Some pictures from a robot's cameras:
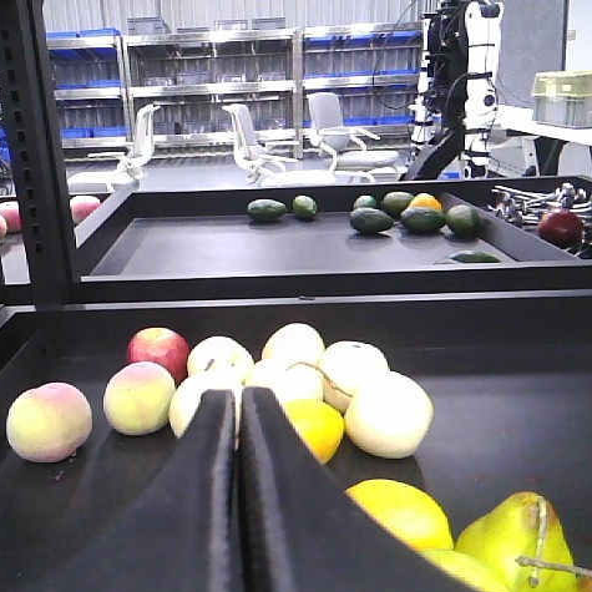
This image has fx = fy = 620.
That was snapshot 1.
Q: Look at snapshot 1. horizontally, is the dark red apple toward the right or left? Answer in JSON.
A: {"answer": "right"}
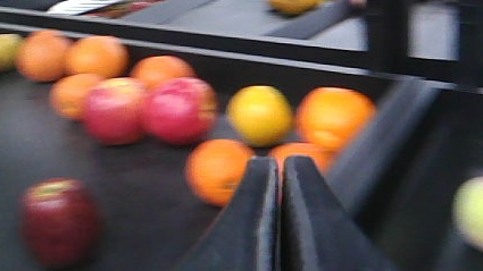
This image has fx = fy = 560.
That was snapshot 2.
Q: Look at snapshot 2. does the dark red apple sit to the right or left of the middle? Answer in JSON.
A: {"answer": "left"}
